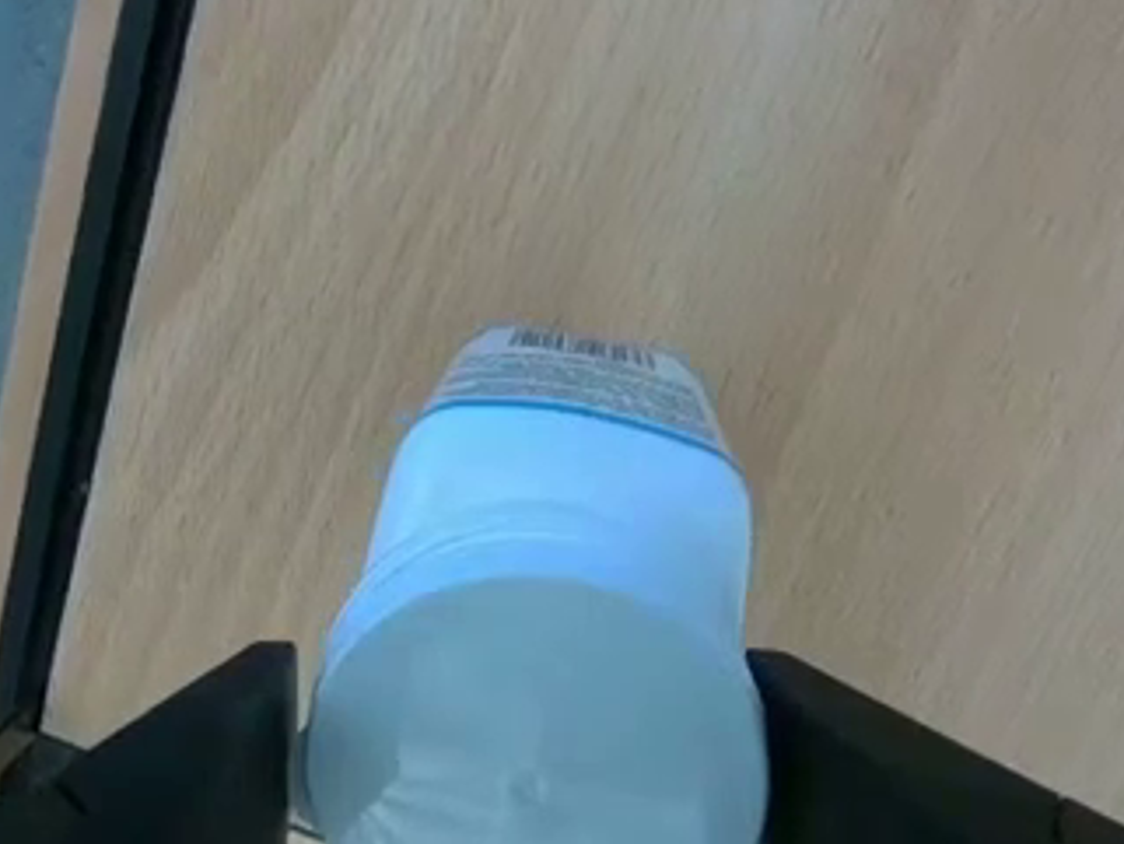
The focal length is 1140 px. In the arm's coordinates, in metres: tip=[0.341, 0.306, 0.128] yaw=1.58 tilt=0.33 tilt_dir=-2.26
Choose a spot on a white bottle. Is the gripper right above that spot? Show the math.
White bottle: pixel (537, 751)
Where the gripper would land: (523, 702)
Error right in the image: about 0.005 m
Error up in the image: about 0.003 m
Image right, in the arm's axes = (cos(yaw), sin(yaw)) = (cos(1.58), sin(1.58)) = (-0.009, 1.000)
Image up, in the arm's axes = (-sin(yaw), cos(yaw)) = (-1.000, -0.009)
Move = error right * image right + error up * image up = 0.005 * (-0.009, 1.000) + 0.003 * (-1.000, -0.009) = (-0.003, 0.005) m
Target = tip + move = (0.341, 0.306) + (-0.003, 0.005) = (0.338, 0.311) m
Distance to move = sqrt((-0.003)^2 + 0.005^2) = 0.006 m
Lined up (within 0.02 m)? 0.006 < 0.02, so yes
